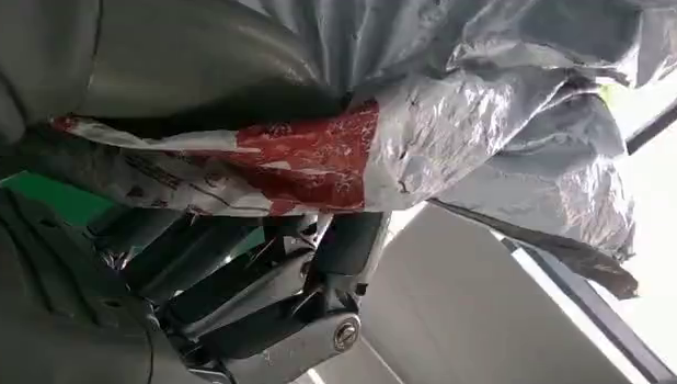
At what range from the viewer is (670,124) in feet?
5.676

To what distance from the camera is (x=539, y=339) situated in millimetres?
2007

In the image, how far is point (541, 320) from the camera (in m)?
1.988

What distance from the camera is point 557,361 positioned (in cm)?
198.9
